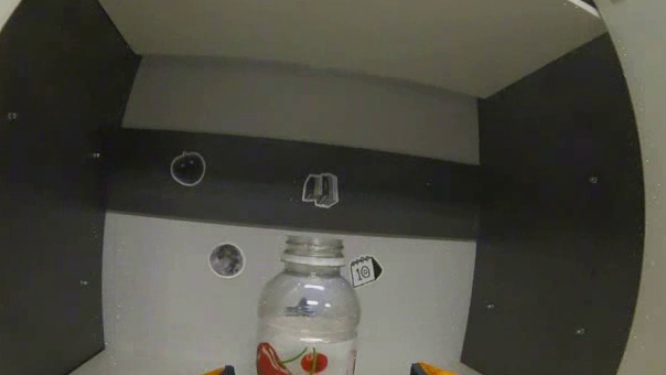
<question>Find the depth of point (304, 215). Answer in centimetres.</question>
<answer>40</answer>
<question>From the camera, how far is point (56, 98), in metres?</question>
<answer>0.22</answer>
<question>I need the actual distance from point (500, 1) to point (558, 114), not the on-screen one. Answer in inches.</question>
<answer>6</answer>
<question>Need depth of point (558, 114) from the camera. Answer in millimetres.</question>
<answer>312</answer>
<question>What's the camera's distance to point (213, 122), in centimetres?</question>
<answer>40</answer>
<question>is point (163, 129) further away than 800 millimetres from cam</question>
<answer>No.</answer>
